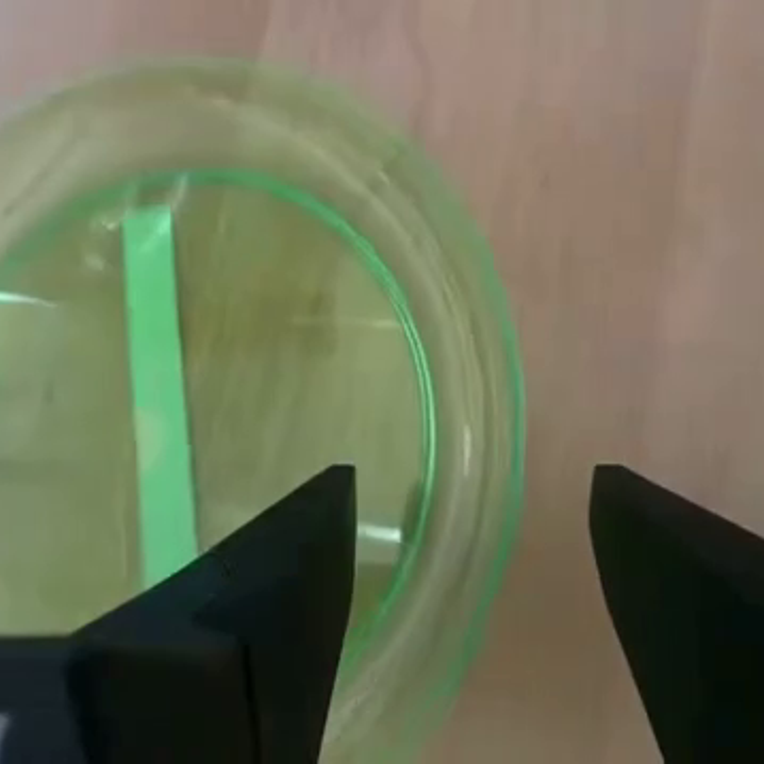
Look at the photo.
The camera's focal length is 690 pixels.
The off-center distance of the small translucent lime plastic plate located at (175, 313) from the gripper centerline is 61 mm to the left.
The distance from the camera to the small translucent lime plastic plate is 147 mm.
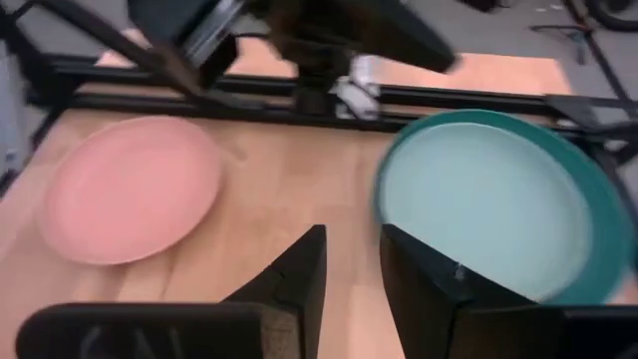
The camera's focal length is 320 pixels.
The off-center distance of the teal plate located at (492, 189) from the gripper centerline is 171 mm to the right.
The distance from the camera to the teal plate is 339 mm.
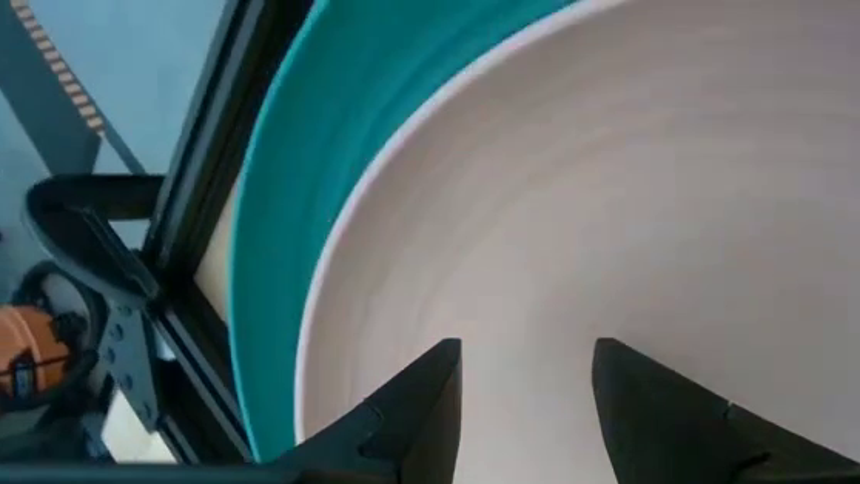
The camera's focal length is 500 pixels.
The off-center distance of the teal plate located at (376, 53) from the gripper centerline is 40 mm to the left.
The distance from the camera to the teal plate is 140 mm.
